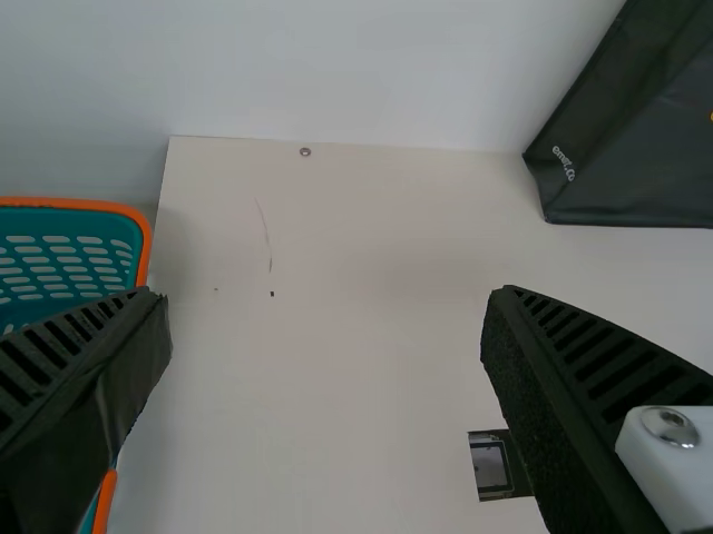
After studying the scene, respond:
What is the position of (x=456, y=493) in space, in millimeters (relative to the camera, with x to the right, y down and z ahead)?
(91, 212, 392)

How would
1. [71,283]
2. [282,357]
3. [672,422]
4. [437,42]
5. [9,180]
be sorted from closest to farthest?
[672,422], [282,357], [437,42], [71,283], [9,180]

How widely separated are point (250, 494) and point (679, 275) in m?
0.585

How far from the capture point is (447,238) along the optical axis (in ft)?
1.760

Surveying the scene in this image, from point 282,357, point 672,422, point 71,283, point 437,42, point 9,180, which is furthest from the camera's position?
point 9,180

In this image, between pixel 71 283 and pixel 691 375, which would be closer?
pixel 691 375

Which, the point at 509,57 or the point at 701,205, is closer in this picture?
the point at 509,57

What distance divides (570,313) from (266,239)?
42.7 centimetres

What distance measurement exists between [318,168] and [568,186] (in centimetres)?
31.4

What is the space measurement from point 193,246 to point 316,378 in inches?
7.79

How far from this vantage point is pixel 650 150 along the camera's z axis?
0.484 metres

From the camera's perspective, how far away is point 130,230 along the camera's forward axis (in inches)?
17.00

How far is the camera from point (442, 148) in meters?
0.614

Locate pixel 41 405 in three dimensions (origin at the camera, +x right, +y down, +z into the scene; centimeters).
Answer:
(-5.3, 2.5, 7.2)

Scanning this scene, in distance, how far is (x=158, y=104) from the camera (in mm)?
506

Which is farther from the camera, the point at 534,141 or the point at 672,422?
the point at 534,141

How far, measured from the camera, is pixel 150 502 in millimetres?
350

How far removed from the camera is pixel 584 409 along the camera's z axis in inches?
2.88

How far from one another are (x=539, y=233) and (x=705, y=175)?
0.678ft

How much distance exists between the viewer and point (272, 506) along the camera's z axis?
1.191 ft

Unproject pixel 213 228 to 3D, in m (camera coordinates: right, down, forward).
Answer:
(-0.161, -0.036, 0.489)

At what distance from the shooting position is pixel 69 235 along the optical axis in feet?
1.487

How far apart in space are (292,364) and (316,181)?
0.769ft
